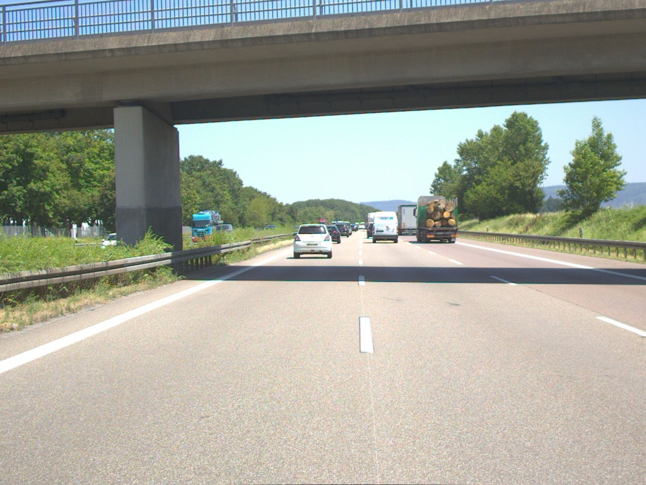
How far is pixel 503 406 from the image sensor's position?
1161cm

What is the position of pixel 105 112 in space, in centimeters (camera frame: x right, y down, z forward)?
(-768, -457, 4897)

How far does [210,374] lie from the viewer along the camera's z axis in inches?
563

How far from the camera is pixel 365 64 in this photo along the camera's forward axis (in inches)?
1513

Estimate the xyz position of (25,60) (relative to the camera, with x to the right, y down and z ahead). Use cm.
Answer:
(-852, -516, 3968)

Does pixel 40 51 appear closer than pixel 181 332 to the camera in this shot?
No

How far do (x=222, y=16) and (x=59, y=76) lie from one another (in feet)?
17.9

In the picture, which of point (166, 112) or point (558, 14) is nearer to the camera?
point (558, 14)

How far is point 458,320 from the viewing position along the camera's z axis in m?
21.8

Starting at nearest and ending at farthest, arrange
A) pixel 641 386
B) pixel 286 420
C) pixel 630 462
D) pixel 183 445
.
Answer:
pixel 630 462 → pixel 183 445 → pixel 286 420 → pixel 641 386

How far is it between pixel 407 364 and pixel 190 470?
651cm

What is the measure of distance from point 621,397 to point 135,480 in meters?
5.48

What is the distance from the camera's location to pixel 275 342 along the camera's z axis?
707 inches

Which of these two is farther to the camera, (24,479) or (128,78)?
(128,78)

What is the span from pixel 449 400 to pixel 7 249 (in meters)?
13.3

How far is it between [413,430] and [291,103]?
119ft

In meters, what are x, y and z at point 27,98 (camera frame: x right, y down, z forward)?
(-9.03, -4.36, 42.40)

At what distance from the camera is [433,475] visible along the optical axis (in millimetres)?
8363

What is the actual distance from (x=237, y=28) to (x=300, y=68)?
251 centimetres

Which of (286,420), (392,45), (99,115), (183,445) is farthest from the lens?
(99,115)

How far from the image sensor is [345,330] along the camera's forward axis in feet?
64.9

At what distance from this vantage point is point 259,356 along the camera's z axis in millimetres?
15916

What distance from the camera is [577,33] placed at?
35.8 meters
